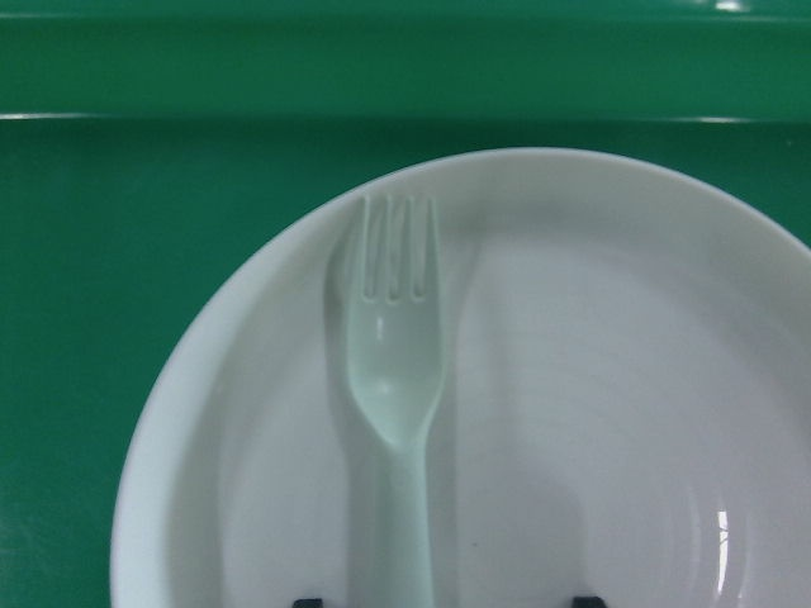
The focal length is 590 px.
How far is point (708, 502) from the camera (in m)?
0.14
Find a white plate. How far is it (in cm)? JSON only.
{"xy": [621, 449], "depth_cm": 13.8}
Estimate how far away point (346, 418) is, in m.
0.14
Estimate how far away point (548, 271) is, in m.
0.14
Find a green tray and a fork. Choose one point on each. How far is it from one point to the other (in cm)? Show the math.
Green tray: pixel (175, 129), depth ≈ 14.8 cm
Fork: pixel (395, 357), depth ≈ 13.8 cm
Difference across the image ≈ 7.9 cm
Depth difference = 14.8 − 13.8 = 1.0 cm
Distance = √(difference across the image² + depth difference²) = √(7.9² + 1.0²) = 8.0 cm
